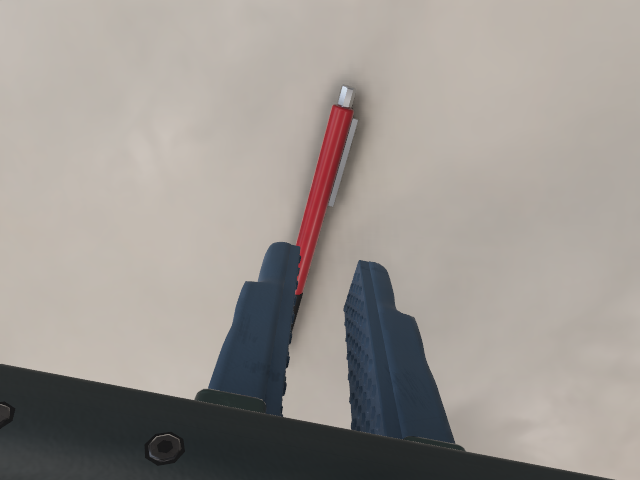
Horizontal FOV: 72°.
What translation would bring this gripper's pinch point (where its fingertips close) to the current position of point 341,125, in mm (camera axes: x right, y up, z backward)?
(7, 57, -19)

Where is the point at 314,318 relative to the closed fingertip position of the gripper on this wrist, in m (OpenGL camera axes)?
(-0.004, -0.025, -0.064)

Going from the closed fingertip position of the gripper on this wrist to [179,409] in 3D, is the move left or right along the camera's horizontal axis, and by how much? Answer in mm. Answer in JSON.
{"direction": "left", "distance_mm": 20}

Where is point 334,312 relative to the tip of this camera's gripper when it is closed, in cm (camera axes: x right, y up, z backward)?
(0.6, -2.2, -6.0)

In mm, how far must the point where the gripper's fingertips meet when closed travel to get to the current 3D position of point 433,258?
62

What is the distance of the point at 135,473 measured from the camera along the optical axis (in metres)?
0.051

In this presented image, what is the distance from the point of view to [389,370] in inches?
3.92

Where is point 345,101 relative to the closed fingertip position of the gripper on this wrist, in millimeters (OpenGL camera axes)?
(9, 66, -17)

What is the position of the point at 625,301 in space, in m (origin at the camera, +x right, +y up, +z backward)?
(0.125, -0.025, -0.181)

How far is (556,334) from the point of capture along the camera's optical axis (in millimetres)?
192

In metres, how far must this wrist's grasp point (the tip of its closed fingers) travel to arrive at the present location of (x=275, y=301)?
0.042

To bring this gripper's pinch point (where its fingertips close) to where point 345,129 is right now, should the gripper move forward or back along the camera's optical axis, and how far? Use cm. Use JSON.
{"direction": "forward", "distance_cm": 2.0}

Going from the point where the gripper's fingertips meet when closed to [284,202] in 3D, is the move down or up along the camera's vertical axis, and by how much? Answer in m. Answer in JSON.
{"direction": "up", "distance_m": 0.030}

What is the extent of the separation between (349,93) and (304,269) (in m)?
0.077

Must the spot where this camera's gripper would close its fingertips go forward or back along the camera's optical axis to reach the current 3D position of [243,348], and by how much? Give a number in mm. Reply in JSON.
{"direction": "back", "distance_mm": 59}

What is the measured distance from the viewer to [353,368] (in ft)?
0.388

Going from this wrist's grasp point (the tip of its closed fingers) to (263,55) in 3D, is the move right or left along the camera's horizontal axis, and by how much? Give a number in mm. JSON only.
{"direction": "left", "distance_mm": 24}

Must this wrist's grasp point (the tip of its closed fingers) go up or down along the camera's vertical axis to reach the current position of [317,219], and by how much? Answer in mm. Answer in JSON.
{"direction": "up", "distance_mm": 22}
